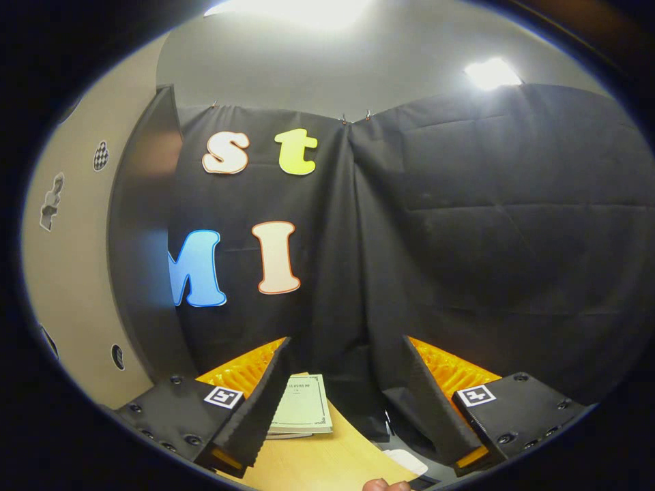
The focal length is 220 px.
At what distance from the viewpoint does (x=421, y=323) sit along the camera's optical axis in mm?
727

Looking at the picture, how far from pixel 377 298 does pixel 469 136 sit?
2.664 feet

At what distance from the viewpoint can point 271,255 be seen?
0.855 m

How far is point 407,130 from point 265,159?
640mm

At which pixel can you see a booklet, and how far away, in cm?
(303,404), 45.9 cm

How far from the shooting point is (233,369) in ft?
0.314

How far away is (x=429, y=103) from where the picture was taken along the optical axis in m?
0.702

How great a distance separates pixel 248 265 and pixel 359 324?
1.802ft

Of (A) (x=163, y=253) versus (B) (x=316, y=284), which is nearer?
(A) (x=163, y=253)

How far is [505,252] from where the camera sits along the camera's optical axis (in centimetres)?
51.3

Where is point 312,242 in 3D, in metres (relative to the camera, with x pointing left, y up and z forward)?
(0.066, 0.015, 0.938)

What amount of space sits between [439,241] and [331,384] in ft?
3.036

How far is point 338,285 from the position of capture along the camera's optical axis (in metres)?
0.928

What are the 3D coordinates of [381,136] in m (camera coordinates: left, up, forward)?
(-0.246, 0.589, 0.895)

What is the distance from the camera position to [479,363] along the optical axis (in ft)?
1.738

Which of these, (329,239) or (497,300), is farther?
(329,239)

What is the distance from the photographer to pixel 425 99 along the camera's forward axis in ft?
2.351

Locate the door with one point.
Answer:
[143,259]

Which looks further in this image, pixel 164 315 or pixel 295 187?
pixel 295 187
